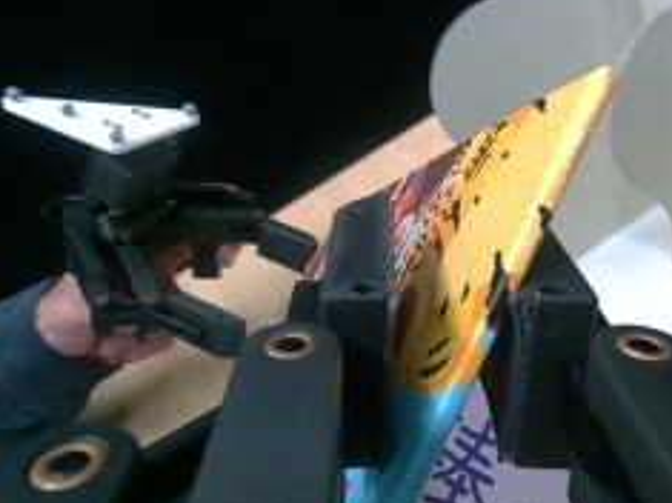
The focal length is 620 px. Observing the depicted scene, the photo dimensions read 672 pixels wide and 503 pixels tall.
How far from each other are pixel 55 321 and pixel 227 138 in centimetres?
88.8

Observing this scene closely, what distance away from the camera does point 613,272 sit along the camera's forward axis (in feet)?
1.17

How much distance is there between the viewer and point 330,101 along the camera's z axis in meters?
1.26

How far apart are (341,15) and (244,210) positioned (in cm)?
93.4

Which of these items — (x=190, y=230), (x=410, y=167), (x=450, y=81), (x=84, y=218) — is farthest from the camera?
(x=410, y=167)

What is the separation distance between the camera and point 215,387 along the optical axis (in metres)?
0.44

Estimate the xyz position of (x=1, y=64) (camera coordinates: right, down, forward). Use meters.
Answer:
(-0.549, -0.309, 1.035)

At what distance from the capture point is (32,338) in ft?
1.24

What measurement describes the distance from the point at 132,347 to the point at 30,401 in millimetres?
68

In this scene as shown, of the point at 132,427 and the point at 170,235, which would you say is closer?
the point at 170,235

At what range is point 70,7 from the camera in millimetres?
1038

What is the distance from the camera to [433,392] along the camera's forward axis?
0.275ft

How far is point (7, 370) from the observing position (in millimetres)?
376

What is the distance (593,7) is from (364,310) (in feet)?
0.99

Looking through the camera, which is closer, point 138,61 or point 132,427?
point 132,427

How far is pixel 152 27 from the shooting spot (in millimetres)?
1093

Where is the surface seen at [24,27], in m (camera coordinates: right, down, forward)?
(-0.509, -0.369, 1.026)

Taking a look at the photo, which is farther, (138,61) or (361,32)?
(361,32)

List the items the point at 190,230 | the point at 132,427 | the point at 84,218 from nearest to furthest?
the point at 84,218
the point at 190,230
the point at 132,427

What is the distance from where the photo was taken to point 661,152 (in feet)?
0.89

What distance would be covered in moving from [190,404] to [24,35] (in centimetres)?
85.6

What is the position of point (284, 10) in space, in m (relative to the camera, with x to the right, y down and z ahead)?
(-0.096, -0.457, 1.160)

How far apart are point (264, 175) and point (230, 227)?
2.998 ft
